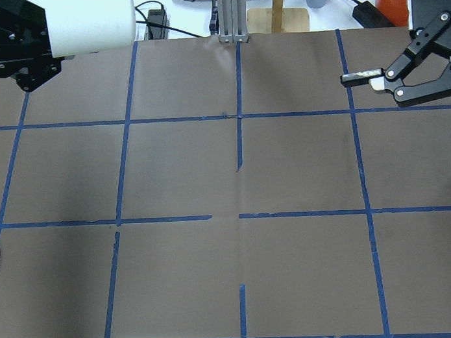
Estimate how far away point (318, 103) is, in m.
0.98
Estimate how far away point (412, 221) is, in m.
0.86
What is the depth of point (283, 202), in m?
0.89
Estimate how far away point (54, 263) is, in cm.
86.4
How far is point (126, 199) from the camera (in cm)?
91.0
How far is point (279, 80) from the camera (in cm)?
101.4
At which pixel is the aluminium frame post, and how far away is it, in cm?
(231, 4), 97.1 cm
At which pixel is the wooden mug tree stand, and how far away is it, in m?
(278, 19), 1.169 m
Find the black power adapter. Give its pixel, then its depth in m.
(366, 13), 1.153 m
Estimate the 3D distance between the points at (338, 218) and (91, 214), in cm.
48.4
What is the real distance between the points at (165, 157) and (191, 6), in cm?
53.8
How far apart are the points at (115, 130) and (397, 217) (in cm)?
61.2
